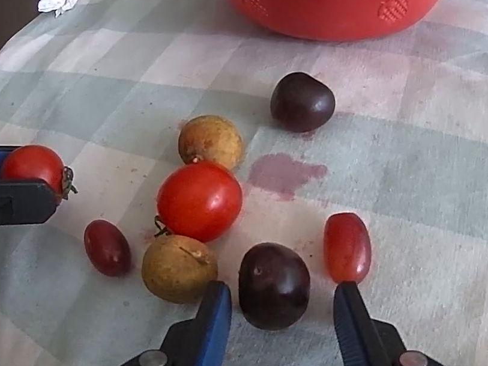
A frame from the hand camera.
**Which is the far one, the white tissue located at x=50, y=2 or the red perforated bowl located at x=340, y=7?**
the white tissue

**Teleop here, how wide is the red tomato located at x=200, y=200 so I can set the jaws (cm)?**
3.2 cm

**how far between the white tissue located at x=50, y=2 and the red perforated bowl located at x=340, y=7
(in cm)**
32.6 cm

